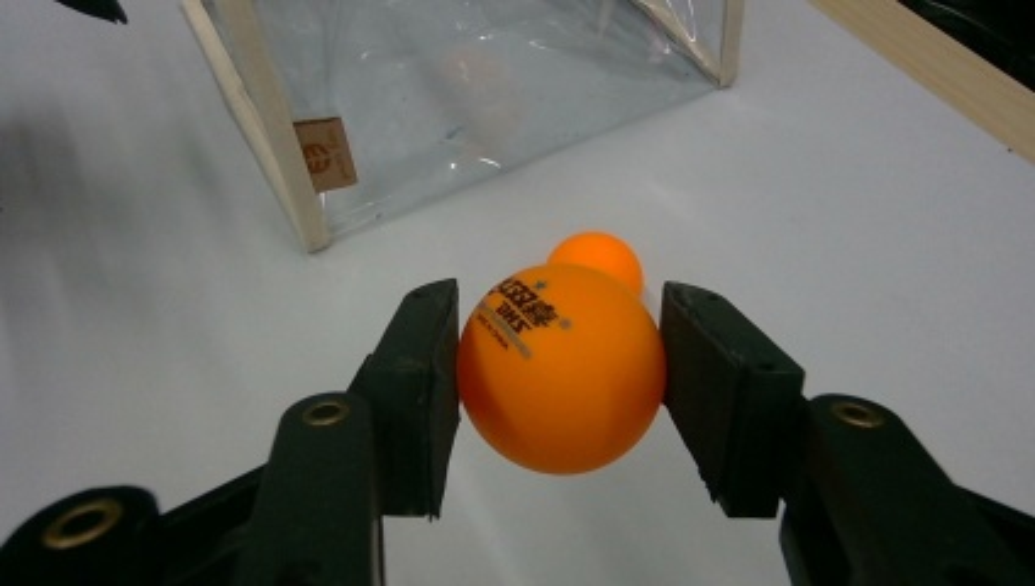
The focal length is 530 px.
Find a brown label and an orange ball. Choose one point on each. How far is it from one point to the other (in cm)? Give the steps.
Brown label: pixel (320, 133), depth ~ 20.2 cm
Orange ball: pixel (557, 352), depth ~ 7.1 cm
Difference in the image plane ~ 10.6 cm
Depth difference = 20.2 - 7.1 = 13.1 cm
Distance = sqrt(difference in the image plane**2 + depth difference**2) = sqrt(10.6**2 + 13.1**2) = 16.9 cm
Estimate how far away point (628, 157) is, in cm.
27.3
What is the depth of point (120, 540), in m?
0.052
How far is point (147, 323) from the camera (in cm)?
21.6
